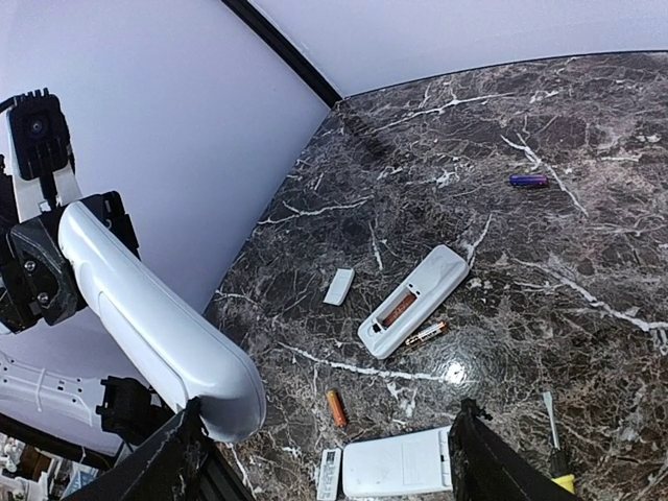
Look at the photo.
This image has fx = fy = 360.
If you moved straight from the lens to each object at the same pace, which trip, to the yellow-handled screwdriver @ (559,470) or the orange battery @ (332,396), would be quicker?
the yellow-handled screwdriver
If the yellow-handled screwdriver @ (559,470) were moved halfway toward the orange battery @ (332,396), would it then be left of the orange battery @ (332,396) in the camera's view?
no
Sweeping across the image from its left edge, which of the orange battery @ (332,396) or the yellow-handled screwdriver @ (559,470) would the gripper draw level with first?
the orange battery
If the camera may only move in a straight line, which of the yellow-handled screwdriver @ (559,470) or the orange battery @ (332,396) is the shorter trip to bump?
the yellow-handled screwdriver
